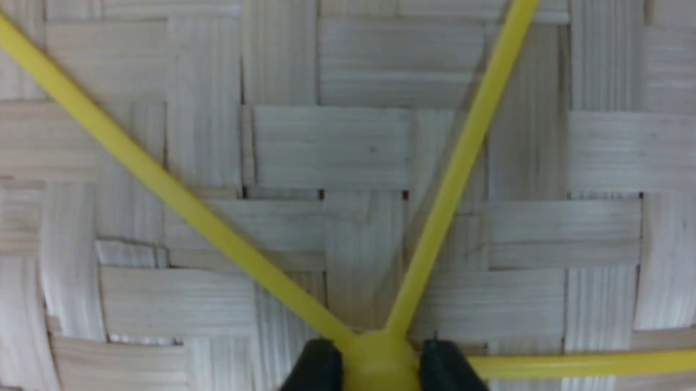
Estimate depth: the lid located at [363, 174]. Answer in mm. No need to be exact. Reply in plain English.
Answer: 123 mm.
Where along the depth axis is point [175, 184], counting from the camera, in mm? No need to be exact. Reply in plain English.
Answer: Roughly 126 mm from the viewpoint.
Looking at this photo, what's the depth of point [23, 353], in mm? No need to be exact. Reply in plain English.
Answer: Depth: 136 mm.
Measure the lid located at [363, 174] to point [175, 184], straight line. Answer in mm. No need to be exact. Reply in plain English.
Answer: Around 35 mm.
